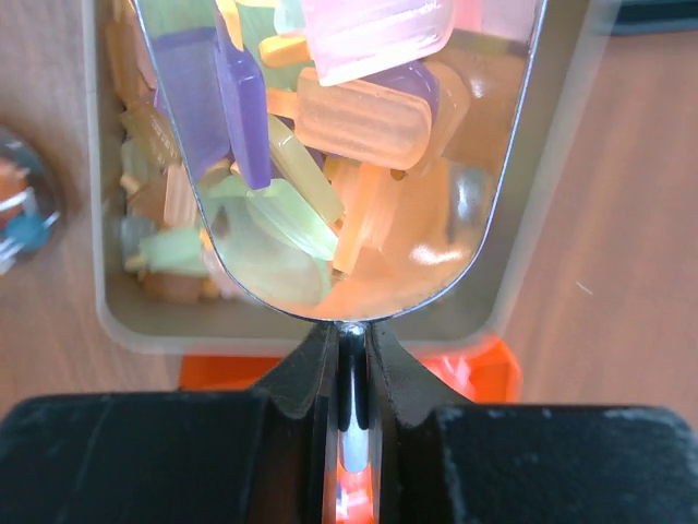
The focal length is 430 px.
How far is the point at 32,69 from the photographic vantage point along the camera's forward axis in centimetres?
17.6

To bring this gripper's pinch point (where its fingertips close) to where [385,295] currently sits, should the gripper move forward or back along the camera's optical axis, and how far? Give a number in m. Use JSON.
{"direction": "back", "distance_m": 0.038}

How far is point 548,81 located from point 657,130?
0.378 ft

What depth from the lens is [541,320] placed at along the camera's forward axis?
0.989ft

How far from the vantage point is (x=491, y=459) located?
0.031 metres

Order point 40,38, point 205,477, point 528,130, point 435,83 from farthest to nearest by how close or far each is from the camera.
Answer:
point 528,130
point 40,38
point 435,83
point 205,477

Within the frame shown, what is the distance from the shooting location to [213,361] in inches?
8.16

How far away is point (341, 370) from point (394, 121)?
6.1 centimetres

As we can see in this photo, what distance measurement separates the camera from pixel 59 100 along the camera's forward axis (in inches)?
7.19

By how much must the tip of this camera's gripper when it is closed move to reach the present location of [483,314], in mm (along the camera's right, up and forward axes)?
(70, -7, 84)

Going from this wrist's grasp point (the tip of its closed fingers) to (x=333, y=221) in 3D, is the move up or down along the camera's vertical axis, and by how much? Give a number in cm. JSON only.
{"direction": "up", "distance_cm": 3.0}

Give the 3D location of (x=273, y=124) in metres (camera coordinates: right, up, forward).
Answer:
(-0.019, 0.032, 0.094)

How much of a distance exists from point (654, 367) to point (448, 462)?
1.343ft

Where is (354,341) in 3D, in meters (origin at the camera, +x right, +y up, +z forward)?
(-0.001, -0.019, 0.114)

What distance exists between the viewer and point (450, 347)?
0.708 feet

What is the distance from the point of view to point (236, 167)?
0.099 metres

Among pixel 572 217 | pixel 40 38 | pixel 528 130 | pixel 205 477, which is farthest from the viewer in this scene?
pixel 572 217

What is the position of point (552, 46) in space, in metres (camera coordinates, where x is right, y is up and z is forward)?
(0.090, 0.102, 0.195)

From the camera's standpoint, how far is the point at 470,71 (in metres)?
0.091

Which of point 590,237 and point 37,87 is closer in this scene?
point 37,87

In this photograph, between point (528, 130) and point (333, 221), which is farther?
point (528, 130)

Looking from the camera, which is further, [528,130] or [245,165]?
[528,130]

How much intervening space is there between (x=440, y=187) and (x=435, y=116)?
0.017 m

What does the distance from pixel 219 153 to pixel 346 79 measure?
33 mm

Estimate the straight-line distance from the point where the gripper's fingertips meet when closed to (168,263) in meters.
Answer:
0.108

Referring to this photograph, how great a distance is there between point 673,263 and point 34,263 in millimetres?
404

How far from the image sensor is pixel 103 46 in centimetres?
15.7
